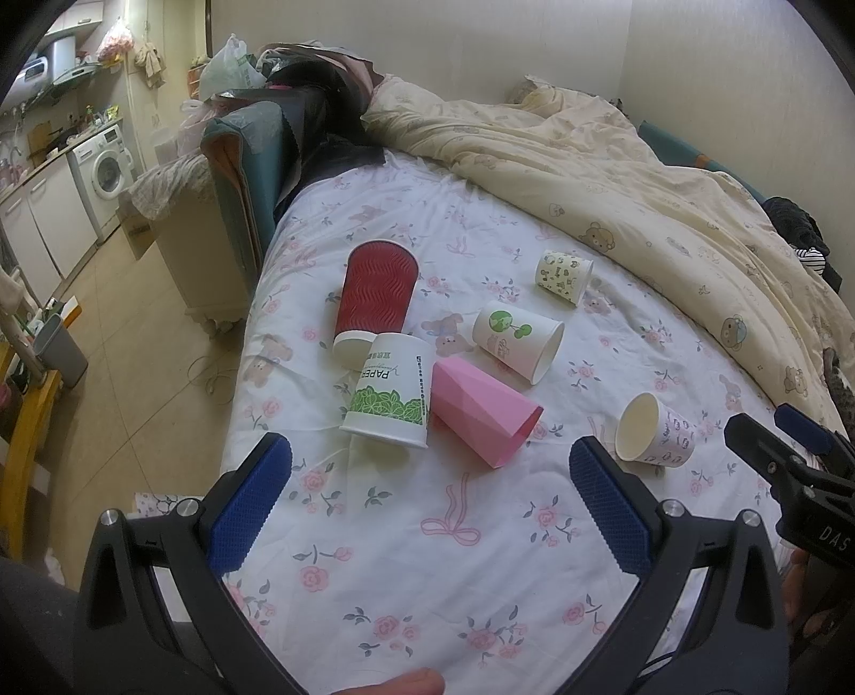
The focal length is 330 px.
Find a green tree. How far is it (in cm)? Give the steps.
Position in the image: (500, 320)
Opposite edges: (491, 315), (525, 336)
Size in the image = √((525 - 491)² + (336 - 315)²) = 40 px
True size ≈ 4.1 cm
Depth = focal length × true size / size in the image = 330 × 4.1 / 40 = 33.8 cm
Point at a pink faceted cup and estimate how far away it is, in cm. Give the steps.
Position in the image: (481, 412)
Opposite edges: (458, 436), (495, 379)
Size in the image = √((495 - 458)² + (436 - 379)²) = 68 px
True size ≈ 5.6 cm
Depth = focal length × true size / size in the image = 330 × 5.6 / 68 = 27.2 cm
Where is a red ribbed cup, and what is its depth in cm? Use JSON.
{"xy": [377, 300], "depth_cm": 31.8}
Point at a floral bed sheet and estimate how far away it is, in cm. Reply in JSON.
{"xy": [428, 562], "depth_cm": 20.8}
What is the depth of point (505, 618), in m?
0.179
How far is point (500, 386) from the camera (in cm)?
26.3
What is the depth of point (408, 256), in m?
0.358
